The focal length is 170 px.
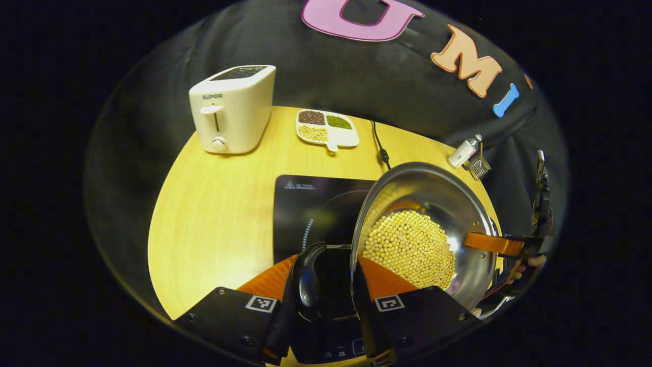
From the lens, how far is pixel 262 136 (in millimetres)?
317

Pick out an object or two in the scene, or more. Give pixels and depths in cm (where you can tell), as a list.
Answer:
- pot (433, 203): 22.0 cm
- black induction cooktop (310, 214): 20.3 cm
- black side handle (309, 275): 9.9 cm
- black power cord (382, 151)

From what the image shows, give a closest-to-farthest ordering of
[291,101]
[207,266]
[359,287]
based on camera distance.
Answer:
[359,287] → [207,266] → [291,101]

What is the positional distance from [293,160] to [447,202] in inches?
11.29

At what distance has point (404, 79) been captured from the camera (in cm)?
34.1

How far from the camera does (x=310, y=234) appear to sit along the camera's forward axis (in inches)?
7.51

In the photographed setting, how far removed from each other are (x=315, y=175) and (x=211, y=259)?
236 mm

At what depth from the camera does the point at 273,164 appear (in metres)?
0.282

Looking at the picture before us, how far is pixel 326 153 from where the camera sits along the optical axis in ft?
1.090

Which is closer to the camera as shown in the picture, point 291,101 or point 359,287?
point 359,287

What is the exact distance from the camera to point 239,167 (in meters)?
0.259

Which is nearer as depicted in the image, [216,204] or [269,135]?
[216,204]

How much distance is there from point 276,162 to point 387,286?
0.898 ft

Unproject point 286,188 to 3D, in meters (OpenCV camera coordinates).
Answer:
(-0.053, 0.004, 0.212)

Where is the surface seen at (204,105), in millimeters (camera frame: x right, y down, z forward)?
(-185, -138, 164)

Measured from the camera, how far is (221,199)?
0.218 m

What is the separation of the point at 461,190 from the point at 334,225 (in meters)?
0.207

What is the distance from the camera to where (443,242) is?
0.200 metres
